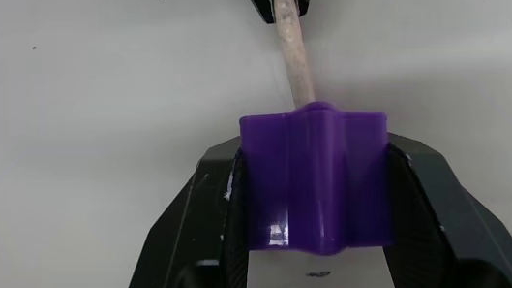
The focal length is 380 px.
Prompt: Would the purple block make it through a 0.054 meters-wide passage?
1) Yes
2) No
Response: 1

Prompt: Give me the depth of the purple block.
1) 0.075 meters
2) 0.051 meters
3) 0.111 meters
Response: 1

